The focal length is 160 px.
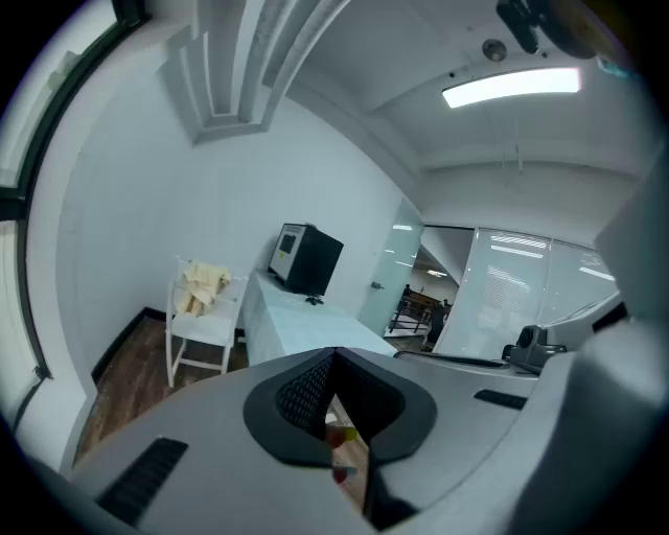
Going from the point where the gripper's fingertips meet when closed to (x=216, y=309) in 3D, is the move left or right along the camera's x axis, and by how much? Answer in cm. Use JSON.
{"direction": "left", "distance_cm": 57.8}

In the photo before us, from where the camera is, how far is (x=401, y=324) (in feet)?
12.178

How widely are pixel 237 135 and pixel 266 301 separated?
147.5 cm

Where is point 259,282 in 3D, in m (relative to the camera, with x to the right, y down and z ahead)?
(-0.512, 0.096, 1.023)

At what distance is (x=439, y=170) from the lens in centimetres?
244.8

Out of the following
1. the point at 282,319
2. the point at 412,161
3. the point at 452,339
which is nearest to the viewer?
the point at 282,319

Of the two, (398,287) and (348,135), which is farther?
(398,287)

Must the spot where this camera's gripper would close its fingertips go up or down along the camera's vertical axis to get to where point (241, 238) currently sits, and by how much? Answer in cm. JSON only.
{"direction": "up", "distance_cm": 31.9}

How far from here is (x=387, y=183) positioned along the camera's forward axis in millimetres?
2007

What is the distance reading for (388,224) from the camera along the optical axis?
2135 millimetres

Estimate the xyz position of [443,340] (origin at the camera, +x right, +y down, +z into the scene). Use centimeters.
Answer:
(152.9, 100.1, 184.0)

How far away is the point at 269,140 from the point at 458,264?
443.2 centimetres

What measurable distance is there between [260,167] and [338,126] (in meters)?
1.139

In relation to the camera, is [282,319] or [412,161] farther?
[412,161]

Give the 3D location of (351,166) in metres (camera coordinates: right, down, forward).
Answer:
(0.204, -1.206, 1.664)

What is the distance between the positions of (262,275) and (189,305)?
2.337ft

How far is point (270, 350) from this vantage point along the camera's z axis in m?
0.528

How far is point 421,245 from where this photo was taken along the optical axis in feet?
9.581

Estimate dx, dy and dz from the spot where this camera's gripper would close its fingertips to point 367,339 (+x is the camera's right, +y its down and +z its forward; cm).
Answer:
(16.2, 30.9, 65.3)

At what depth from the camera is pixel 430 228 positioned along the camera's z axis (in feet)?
9.176

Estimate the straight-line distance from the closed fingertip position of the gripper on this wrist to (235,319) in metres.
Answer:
0.808

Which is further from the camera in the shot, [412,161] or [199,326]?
[412,161]

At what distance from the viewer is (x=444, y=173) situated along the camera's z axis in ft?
7.746

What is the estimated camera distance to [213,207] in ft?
3.558

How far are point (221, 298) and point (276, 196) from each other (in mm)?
1063

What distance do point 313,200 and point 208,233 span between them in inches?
40.17

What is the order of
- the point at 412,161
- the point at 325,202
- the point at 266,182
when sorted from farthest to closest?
the point at 412,161 > the point at 325,202 > the point at 266,182
